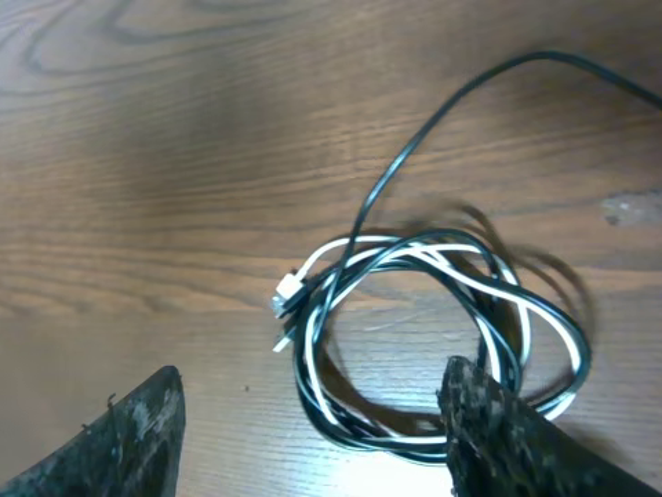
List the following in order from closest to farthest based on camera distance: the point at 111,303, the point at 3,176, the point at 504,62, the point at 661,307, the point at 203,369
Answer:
the point at 661,307, the point at 504,62, the point at 203,369, the point at 111,303, the point at 3,176

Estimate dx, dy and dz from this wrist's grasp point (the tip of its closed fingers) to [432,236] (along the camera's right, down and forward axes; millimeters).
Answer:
(62, -41, 158)

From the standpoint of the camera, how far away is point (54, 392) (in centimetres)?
37.8

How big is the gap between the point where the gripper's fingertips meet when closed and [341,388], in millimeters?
190

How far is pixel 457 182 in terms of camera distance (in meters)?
0.26

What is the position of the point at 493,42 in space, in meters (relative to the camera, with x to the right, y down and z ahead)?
(0.090, -0.115, 0.253)

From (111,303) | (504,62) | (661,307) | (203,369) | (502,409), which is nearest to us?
(502,409)

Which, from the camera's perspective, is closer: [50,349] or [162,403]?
[162,403]

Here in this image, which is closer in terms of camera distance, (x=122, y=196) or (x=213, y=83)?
(x=213, y=83)

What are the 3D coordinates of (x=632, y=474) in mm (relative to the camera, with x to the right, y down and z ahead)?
(142, 107, 220)

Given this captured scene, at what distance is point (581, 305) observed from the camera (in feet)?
0.76

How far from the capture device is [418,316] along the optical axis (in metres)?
0.26

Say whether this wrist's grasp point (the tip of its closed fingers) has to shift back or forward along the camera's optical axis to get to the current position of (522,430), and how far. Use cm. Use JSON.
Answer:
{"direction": "back", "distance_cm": 2.6}

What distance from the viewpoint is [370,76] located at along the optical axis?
11.02 inches

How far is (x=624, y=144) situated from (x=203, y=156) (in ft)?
0.85

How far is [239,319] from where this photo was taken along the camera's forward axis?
30.8 centimetres

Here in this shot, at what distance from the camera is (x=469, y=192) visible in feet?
0.83

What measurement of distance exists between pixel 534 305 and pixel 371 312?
8.9cm

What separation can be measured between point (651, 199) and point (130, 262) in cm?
34.1

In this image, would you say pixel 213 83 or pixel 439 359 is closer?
pixel 439 359

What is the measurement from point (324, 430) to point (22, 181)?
368 millimetres

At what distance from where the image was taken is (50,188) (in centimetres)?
39.3

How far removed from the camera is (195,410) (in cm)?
31.8

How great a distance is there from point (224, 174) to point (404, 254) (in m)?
0.15

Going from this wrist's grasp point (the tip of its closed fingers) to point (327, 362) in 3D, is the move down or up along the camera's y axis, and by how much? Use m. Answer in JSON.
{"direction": "down", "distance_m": 0.037}

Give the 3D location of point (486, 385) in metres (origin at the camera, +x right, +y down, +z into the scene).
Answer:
(0.028, 0.025, 0.083)

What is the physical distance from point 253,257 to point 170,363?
0.352ft
